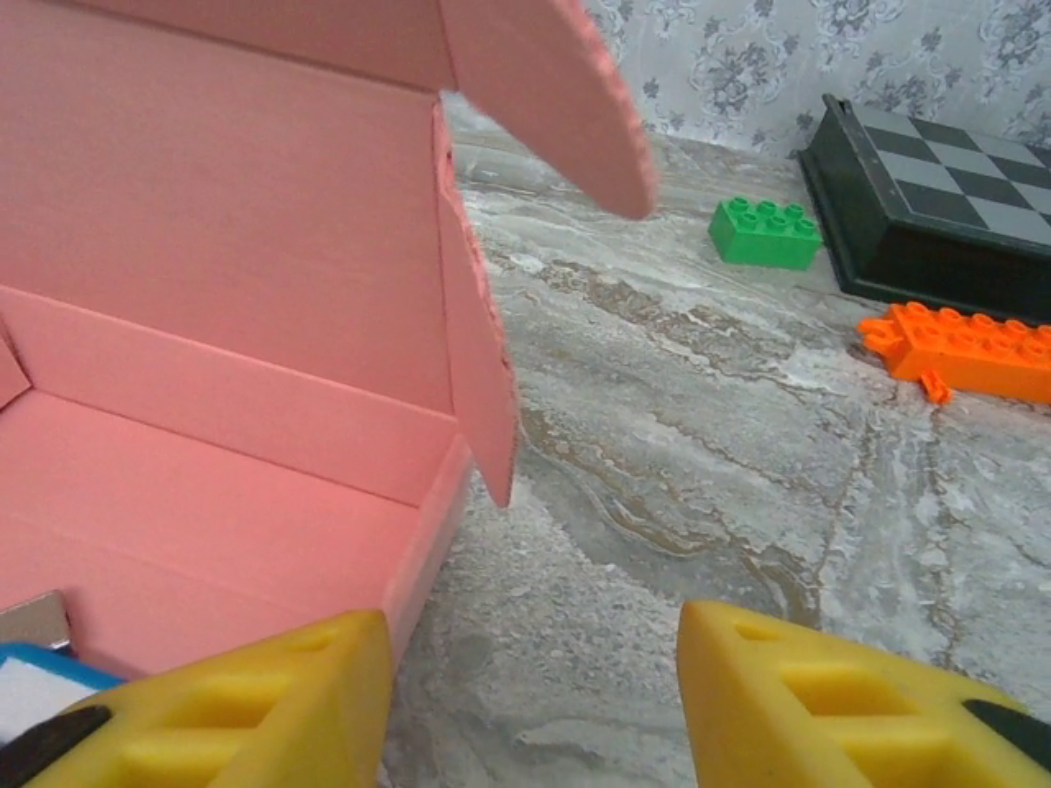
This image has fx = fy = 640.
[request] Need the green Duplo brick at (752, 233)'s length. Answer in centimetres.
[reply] 5.6 cm
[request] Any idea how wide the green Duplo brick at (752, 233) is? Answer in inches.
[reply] 1.3 in
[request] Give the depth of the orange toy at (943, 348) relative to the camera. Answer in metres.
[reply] 0.277 m
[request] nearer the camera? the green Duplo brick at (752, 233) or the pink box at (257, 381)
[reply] the pink box
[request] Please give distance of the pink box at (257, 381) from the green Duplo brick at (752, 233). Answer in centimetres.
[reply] 25.3 cm
